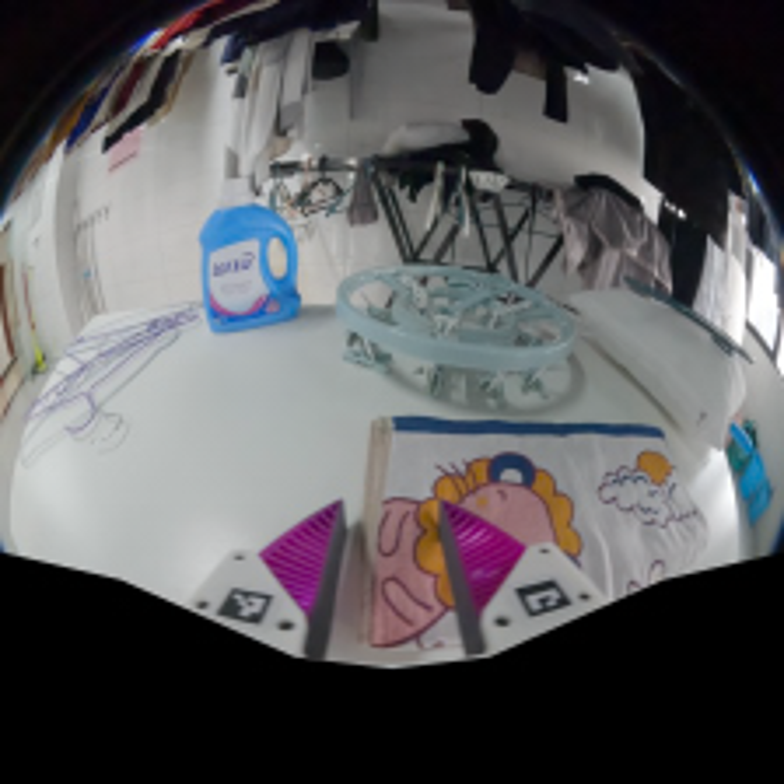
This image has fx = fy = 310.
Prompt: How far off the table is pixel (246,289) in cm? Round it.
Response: about 6 centimetres

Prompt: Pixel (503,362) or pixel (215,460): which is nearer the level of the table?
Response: pixel (215,460)

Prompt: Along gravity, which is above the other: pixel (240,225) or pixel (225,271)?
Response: pixel (240,225)

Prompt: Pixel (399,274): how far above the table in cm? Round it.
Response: about 6 centimetres

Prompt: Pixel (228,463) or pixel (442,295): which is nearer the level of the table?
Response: pixel (228,463)

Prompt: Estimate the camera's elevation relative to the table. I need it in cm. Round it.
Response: about 20 centimetres

